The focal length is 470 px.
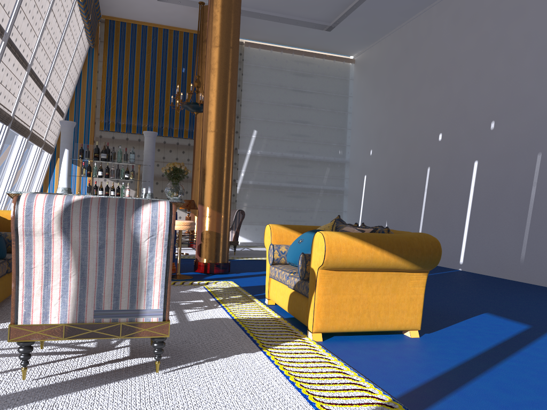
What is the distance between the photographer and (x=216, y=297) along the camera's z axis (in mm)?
5137

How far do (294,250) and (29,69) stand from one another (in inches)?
244

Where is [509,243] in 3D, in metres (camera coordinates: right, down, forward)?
(3.92, 0.58, 8.21)

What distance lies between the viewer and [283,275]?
434 cm

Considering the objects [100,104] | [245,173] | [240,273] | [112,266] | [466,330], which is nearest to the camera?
[112,266]

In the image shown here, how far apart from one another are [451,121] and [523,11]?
242cm

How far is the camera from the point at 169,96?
1278cm

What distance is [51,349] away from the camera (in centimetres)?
303

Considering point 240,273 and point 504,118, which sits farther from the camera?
point 504,118

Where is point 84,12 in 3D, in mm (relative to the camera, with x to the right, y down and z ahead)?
(-4194, -4151, 9952)

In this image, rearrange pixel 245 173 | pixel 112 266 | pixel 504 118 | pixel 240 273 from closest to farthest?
pixel 112 266 < pixel 240 273 < pixel 504 118 < pixel 245 173

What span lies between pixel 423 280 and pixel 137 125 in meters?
10.5

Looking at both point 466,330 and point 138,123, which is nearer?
point 466,330

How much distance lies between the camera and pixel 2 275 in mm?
4025

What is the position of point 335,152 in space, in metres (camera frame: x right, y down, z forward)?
(1.55, -1.74, 14.29)

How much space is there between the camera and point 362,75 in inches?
548

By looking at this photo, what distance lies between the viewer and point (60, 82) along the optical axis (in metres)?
10.4

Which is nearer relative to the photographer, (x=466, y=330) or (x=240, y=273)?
(x=466, y=330)

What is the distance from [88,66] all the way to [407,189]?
8681 mm

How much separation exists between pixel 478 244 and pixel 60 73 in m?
9.29

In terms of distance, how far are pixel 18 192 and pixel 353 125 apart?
10254 millimetres

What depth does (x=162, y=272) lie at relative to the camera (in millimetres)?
2575

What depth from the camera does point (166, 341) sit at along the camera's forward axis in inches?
131
